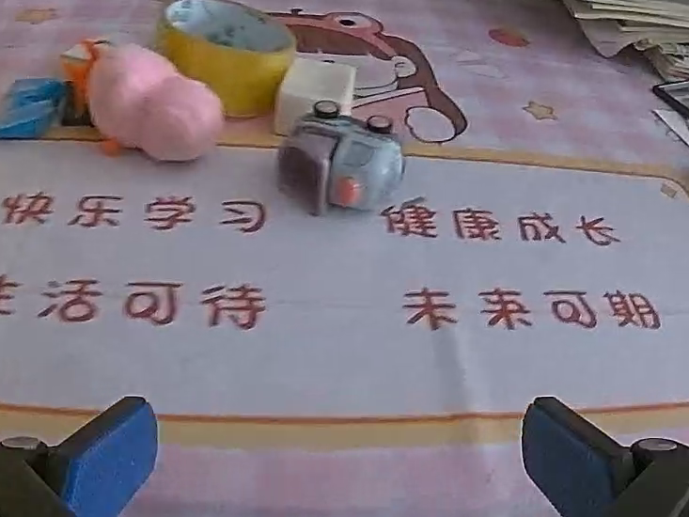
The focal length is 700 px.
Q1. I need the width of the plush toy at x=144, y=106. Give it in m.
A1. The plush toy at x=144, y=106: about 0.050 metres.

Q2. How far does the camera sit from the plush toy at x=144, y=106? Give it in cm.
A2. Approximately 35.5 centimetres.

